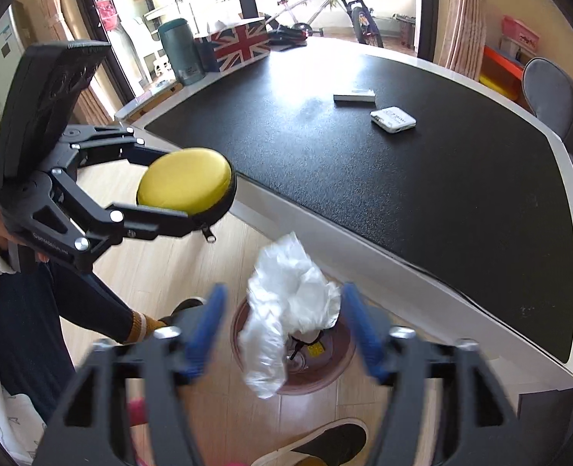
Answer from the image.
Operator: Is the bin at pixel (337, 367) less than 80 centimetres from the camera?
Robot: yes
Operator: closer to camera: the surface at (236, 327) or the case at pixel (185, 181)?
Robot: case at pixel (185, 181)
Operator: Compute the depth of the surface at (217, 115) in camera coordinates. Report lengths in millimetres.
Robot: 287
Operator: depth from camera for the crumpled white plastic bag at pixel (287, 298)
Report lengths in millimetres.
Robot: 146
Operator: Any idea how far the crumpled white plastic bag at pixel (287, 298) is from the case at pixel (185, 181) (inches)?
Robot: 4.0
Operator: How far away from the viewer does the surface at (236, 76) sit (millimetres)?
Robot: 369
